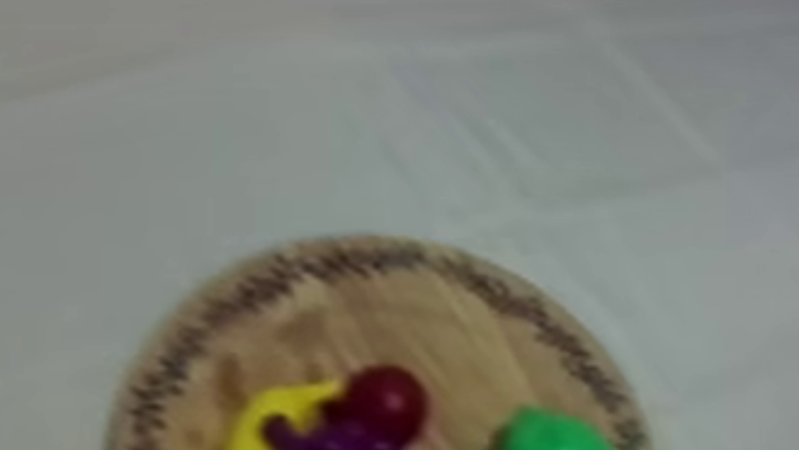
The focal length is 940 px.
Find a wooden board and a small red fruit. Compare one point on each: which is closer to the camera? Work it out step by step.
Wooden board: at (333, 305), depth ≈ 60.2 cm
Small red fruit: at (380, 405), depth ≈ 51.8 cm
Comparison: 51.8 < 60.2
Closer: small red fruit
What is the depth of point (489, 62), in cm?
79.8
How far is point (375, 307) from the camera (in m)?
0.609
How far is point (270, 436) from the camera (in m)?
0.495
